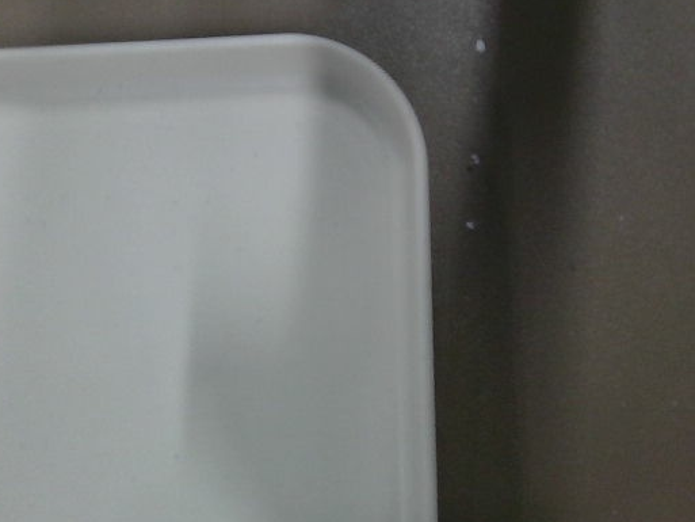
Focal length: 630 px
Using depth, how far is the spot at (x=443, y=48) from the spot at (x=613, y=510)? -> ~0.124 metres
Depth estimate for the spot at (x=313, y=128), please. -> ~0.167 metres
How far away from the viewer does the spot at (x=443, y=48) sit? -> ~0.164 metres
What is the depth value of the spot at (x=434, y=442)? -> ~0.157 metres
